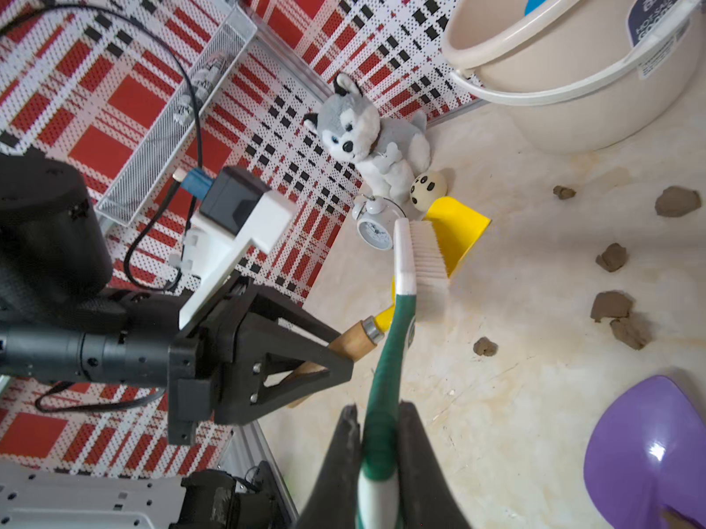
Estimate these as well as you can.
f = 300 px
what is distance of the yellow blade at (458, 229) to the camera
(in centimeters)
19.8

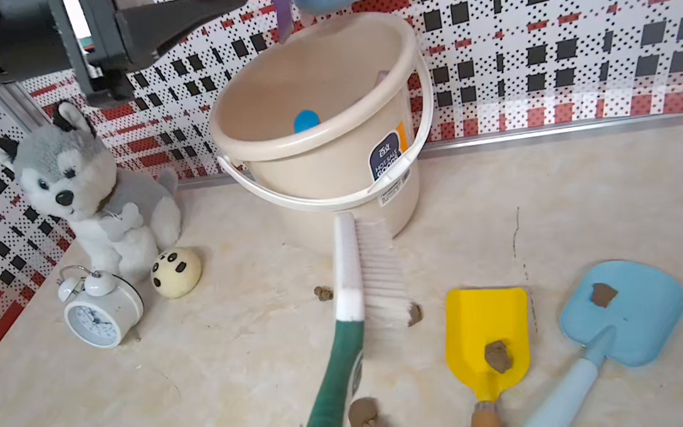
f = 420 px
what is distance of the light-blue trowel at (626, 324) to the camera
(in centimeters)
35.7

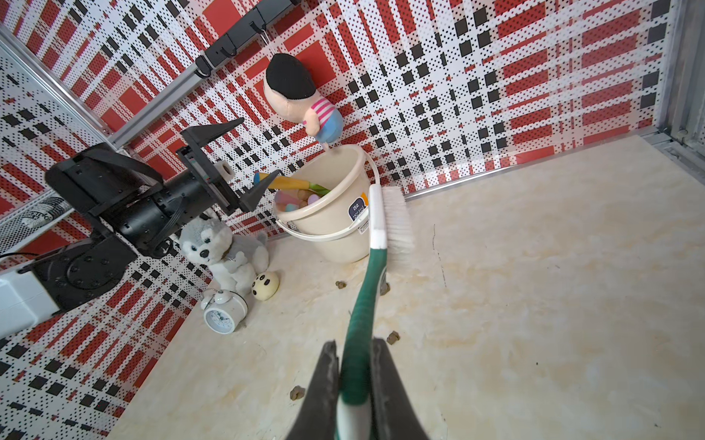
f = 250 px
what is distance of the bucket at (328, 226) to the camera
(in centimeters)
47.3

